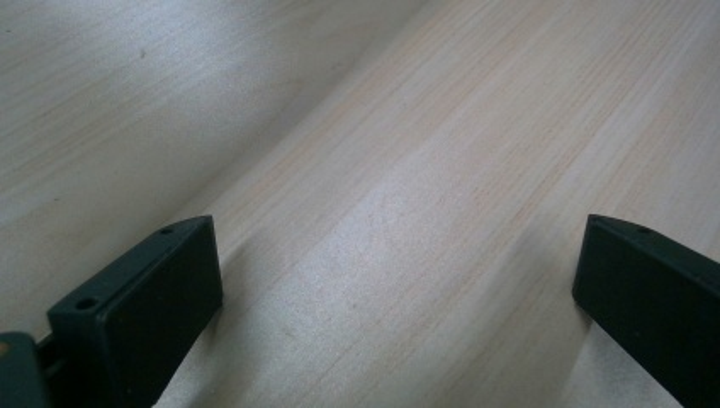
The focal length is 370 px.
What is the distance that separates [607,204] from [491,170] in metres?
0.042

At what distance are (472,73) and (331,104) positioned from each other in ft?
0.207

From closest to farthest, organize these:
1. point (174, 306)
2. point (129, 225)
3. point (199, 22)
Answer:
point (174, 306), point (129, 225), point (199, 22)

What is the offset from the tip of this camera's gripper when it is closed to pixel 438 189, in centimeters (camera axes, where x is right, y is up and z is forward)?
(1.8, 1.3, 1.8)

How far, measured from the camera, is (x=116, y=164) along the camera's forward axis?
136 millimetres

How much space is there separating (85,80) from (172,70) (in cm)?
3.6

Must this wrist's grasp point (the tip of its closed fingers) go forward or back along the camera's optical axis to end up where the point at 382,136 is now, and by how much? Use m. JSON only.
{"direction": "forward", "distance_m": 0.029}

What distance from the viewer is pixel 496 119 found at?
0.147 meters

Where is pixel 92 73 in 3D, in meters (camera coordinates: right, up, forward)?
(-0.116, 0.057, 0.158)

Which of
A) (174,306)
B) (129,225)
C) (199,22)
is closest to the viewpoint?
(174,306)

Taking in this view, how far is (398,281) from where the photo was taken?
117 mm

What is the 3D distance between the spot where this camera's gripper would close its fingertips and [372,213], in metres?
0.016

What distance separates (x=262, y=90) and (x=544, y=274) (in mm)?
127

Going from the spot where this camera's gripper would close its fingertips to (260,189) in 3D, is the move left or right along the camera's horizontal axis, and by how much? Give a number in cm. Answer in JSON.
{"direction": "left", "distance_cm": 4.5}

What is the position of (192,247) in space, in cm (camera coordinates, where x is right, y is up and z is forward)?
(-3.7, -0.9, 8.0)

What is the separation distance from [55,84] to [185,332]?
14.4cm

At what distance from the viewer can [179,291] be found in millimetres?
75

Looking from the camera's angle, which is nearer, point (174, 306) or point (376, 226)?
point (174, 306)

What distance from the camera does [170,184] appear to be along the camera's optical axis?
0.132m

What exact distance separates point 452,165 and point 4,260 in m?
0.153

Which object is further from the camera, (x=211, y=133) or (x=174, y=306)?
(x=211, y=133)

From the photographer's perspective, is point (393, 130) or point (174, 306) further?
point (393, 130)

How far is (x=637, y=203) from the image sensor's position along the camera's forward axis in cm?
13.0

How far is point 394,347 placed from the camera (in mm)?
110

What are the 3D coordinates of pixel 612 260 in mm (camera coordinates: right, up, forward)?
(57, -13, 83)

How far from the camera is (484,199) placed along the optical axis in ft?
0.427

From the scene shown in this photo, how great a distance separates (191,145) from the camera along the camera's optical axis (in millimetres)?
140
